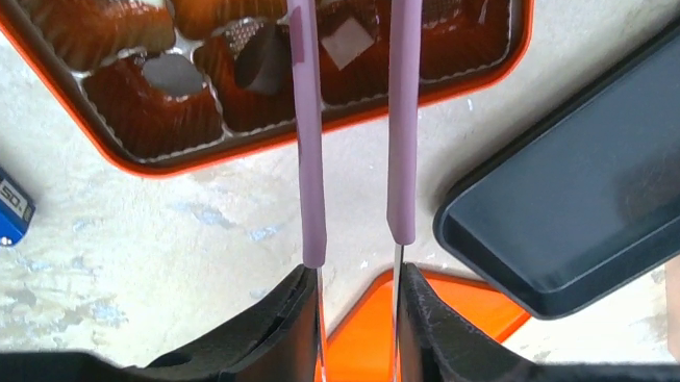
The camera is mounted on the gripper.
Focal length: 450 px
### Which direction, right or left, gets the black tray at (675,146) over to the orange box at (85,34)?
left

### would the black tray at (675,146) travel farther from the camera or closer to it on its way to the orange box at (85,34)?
closer

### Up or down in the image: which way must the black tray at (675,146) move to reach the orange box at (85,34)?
up

